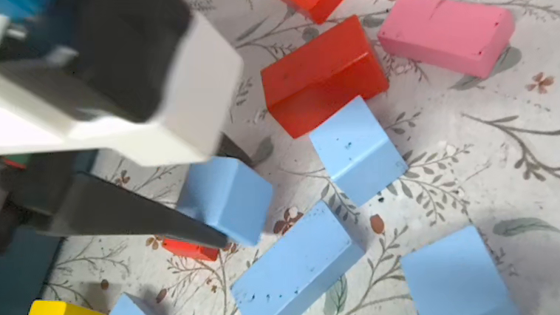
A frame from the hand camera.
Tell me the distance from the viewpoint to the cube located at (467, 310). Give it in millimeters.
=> 167 mm.
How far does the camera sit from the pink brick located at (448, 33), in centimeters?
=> Roughly 23.9 cm from the viewpoint.
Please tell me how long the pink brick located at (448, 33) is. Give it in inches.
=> Estimated 2.4 in.
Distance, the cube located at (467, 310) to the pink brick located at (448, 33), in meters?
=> That's roughly 0.128 m.
